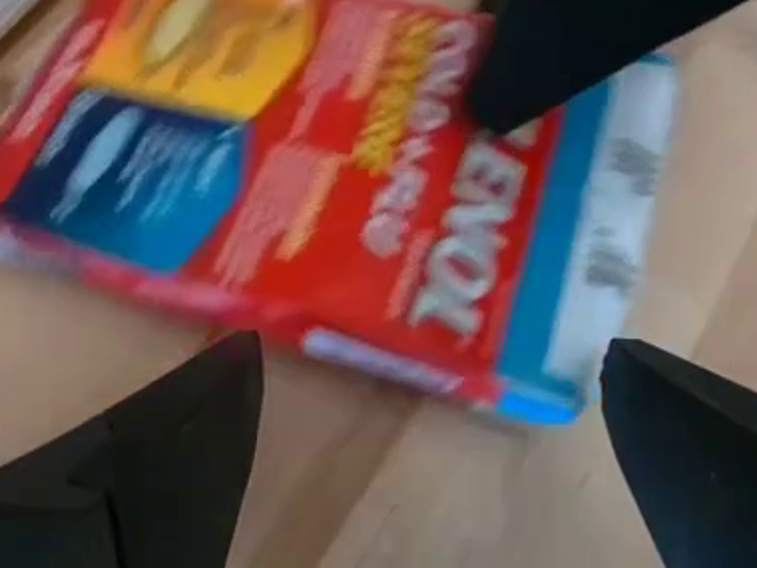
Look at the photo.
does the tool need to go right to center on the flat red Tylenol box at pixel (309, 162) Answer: no
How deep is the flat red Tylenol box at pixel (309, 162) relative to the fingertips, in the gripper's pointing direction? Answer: 3.5 cm
